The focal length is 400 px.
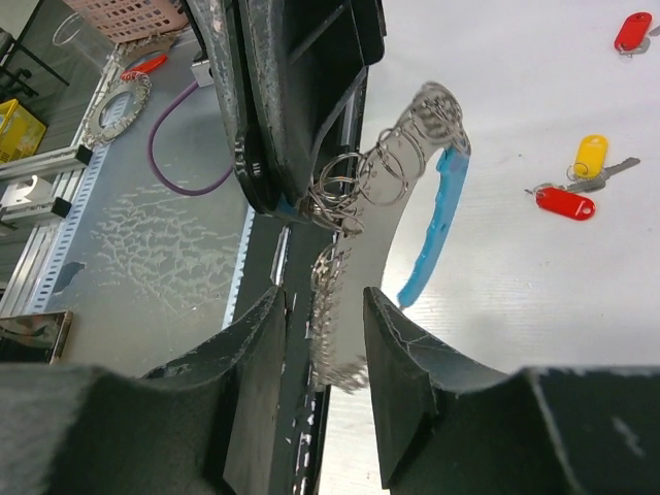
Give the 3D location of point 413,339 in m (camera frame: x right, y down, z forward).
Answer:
(0.019, 0.021, 0.094)

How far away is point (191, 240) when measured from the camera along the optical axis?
530 millimetres

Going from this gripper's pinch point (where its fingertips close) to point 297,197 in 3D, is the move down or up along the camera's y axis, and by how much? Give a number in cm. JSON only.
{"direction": "up", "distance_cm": 2.9}

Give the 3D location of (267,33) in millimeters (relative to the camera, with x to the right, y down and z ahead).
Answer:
(-15, -51, 95)

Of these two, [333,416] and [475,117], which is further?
[475,117]

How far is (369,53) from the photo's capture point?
14.9 centimetres

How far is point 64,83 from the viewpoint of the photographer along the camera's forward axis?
9.338 ft

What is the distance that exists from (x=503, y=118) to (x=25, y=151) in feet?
9.984

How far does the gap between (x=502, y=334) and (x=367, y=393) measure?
12.9cm

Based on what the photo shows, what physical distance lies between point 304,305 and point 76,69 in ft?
10.853

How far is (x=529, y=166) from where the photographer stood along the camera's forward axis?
1.285 feet

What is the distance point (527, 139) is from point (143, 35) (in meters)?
0.762

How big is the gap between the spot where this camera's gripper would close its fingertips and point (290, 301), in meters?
0.292

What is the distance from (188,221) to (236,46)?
483 mm

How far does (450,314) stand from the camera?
36.6 cm

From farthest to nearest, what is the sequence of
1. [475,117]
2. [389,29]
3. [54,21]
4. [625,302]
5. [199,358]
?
[54,21] > [389,29] > [475,117] > [625,302] > [199,358]

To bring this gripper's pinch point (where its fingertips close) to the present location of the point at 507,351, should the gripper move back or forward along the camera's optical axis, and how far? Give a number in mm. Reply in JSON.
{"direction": "forward", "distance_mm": 185}

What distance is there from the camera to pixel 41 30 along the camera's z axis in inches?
135.43

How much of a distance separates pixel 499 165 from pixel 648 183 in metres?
0.123

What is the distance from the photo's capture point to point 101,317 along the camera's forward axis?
0.541 meters

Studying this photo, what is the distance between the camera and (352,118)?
50.6 cm

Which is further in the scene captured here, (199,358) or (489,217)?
(489,217)

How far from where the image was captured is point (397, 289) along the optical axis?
0.395 m

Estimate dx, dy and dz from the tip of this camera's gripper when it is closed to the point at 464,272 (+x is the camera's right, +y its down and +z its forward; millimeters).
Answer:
(128, 6, 226)

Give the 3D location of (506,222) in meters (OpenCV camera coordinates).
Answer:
(0.167, -0.025, 0.378)

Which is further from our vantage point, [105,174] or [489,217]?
[105,174]

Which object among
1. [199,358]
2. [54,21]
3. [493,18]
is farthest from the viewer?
[54,21]
